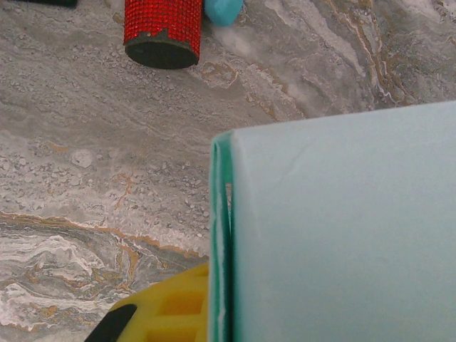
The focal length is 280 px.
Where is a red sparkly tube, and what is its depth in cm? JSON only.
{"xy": [162, 33], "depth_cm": 13.0}
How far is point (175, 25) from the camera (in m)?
0.133
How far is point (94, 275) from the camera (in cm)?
15.6
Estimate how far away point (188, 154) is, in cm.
16.9
